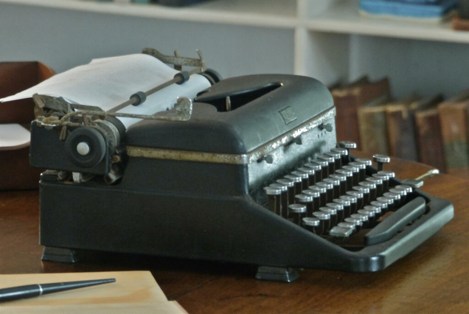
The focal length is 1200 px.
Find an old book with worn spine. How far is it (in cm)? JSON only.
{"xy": [430, 134], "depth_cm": 201.9}
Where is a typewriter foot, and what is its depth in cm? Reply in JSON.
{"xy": [276, 274], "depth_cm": 108.7}
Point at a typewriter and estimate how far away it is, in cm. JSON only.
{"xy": [224, 181], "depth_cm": 108.2}
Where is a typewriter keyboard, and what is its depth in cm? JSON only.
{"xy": [346, 199], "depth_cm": 113.9}
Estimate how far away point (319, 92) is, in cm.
124.0
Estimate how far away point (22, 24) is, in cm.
275.7
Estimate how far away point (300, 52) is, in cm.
206.9
